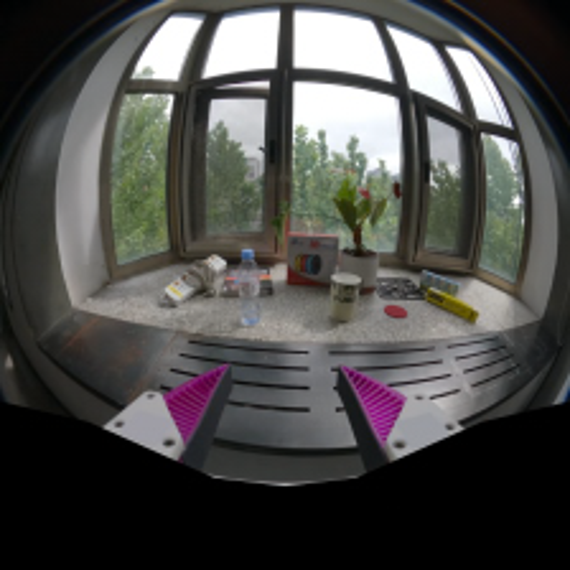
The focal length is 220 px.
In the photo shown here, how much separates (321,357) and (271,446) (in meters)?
0.264

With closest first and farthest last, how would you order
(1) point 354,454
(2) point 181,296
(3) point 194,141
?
(1) point 354,454
(2) point 181,296
(3) point 194,141

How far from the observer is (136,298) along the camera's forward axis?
0.760 meters

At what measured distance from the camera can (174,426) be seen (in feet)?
0.232

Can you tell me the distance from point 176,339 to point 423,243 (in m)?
1.251

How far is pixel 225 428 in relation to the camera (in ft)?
1.035

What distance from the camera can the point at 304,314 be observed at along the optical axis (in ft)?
2.337

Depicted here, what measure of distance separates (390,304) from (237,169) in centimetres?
98.6

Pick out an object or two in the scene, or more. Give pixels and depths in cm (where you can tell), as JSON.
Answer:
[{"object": "long stone windowsill", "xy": [153, 311], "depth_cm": 67.8}, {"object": "potted plant", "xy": [365, 215], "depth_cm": 84.4}, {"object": "clear plastic bottle", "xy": [250, 298]}, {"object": "white carton", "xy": [181, 291], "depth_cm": 74.4}, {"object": "glass jar", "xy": [347, 293]}, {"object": "small box", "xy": [311, 255], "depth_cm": 88.9}]

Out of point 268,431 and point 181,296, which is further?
point 181,296

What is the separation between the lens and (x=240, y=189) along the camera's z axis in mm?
1097

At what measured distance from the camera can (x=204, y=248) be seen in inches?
45.86

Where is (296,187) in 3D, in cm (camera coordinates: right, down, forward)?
(5.9, -52.1, 111.7)

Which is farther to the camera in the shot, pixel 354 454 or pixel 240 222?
pixel 240 222

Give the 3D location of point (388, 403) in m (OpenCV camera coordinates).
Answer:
(0.053, 0.062, 0.094)

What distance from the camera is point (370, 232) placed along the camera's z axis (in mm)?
1185

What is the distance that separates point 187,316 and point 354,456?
61.3 cm

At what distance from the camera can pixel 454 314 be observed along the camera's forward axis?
2.238 ft
